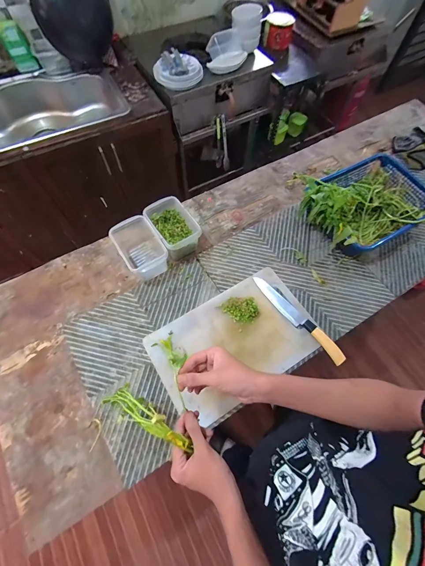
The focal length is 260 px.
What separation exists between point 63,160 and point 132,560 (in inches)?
71.62

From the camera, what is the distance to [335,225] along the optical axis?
68.4 centimetres

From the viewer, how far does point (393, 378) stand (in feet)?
5.238

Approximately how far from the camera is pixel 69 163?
1.204 m

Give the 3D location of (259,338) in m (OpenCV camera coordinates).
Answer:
(0.120, 0.141, 0.661)

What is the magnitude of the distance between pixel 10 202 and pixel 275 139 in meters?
1.493

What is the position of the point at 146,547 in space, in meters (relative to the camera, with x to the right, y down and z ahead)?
(-0.299, 1.204, 1.188)

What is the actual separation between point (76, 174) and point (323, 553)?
1.486m

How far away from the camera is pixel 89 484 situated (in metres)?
0.540

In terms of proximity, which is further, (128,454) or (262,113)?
(262,113)

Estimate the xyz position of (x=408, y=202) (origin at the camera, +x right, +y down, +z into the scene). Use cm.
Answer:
(59.6, -24.5, 79.6)

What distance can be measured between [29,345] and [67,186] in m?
0.930

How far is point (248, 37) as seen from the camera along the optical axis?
122.8 centimetres

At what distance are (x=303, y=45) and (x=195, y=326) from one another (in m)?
1.707

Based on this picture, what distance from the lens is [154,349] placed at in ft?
2.078

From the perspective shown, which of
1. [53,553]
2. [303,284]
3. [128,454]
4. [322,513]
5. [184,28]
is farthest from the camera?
[184,28]

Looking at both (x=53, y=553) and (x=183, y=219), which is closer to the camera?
(x=183, y=219)

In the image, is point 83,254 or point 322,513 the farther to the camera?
point 83,254

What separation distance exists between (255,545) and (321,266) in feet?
2.027

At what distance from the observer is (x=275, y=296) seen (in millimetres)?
704

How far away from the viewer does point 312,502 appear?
36.5 cm

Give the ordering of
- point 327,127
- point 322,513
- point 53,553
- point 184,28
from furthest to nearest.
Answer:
point 327,127, point 184,28, point 53,553, point 322,513

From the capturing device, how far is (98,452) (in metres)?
0.563
